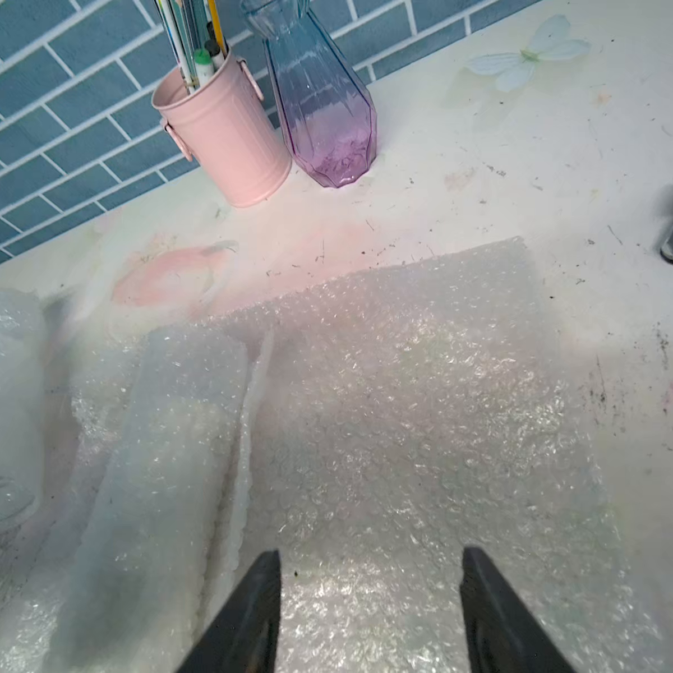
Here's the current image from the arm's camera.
Input: sideways move needed to align with the bubble wrap sheet @ (420, 452)?
Output: Right: 3.7 cm.
Input: Distance the end effector must still advance to draw even with the bubble wrap sheet @ (420, 452)?
Output: Around 12.4 cm.
